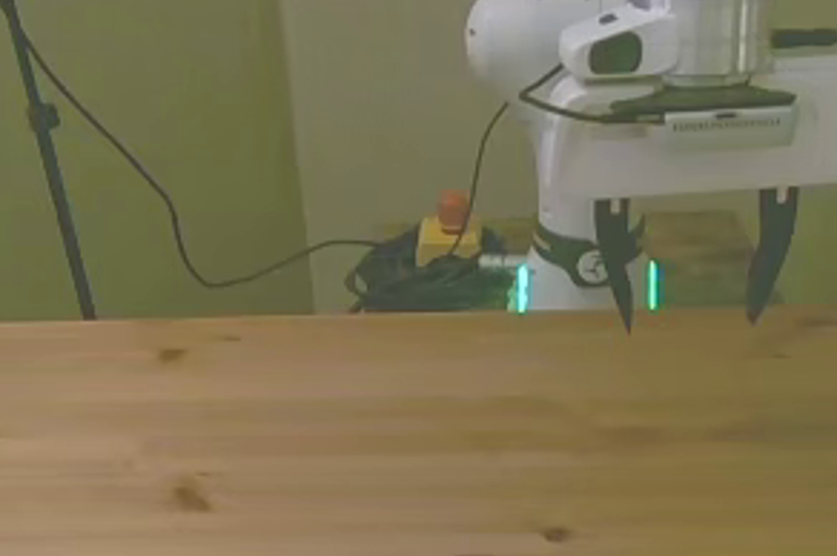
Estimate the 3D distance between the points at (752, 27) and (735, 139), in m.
0.07
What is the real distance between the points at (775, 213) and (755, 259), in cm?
3.4
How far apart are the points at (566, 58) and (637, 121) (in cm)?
6.2
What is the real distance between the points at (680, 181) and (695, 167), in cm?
1.2
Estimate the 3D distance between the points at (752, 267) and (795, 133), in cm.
9.7
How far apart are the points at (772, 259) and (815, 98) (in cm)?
10.8
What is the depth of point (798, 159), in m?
0.72
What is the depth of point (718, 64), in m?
0.67
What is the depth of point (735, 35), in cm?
65.9
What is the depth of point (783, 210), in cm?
74.0
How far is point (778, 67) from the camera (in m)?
0.70
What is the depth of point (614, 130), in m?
0.71
